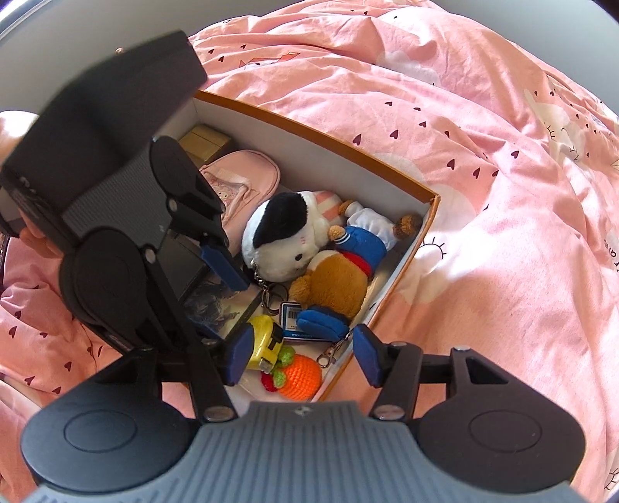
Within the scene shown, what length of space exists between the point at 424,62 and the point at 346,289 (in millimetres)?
452

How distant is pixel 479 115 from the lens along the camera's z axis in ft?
1.102

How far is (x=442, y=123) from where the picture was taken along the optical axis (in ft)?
1.038

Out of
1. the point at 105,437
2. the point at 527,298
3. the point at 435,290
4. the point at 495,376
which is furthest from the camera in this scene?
the point at 435,290

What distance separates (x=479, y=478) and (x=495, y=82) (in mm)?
545

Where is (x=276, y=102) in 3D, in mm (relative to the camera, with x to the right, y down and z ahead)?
(-39, -224, 367)

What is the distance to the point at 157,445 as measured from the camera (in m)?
0.041

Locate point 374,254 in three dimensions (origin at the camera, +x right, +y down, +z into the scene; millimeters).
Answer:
(62, -5, 251)

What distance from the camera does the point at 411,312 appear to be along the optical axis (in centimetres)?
26.8

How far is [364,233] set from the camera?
24.7 cm

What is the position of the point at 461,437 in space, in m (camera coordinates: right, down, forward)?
(0.030, 0.034, 0.041)

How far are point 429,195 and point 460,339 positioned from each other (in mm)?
116

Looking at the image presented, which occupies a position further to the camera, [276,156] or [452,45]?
[452,45]

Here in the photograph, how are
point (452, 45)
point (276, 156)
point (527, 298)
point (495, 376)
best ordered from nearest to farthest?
point (495, 376), point (527, 298), point (276, 156), point (452, 45)

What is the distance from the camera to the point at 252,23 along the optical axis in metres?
0.506

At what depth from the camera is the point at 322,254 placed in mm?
246

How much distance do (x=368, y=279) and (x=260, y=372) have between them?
0.131 metres

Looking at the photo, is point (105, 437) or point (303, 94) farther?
point (303, 94)

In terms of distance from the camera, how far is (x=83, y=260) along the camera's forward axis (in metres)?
0.080

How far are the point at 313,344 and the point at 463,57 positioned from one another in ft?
1.682

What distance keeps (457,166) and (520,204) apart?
0.089 m

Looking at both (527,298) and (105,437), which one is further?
(527,298)

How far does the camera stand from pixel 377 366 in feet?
0.309
